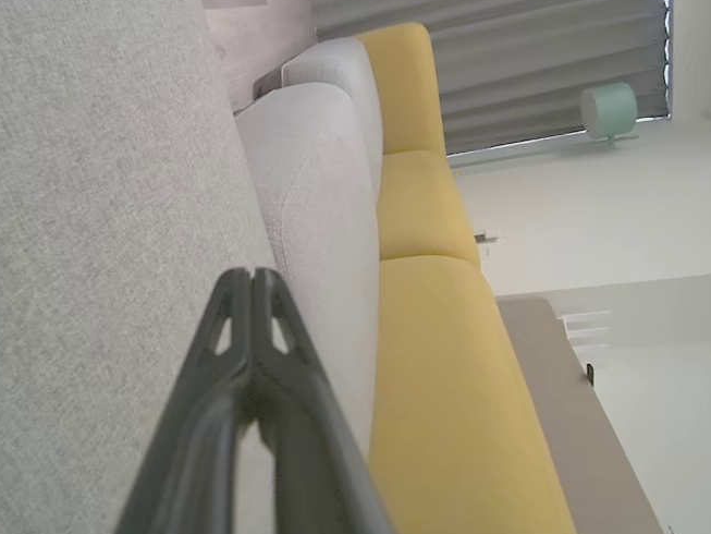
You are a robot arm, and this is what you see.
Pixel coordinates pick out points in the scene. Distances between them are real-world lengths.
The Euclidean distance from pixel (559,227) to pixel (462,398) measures 154.0 cm.
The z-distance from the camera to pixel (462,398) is 116.6 cm.
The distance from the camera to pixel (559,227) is 249.2 cm.
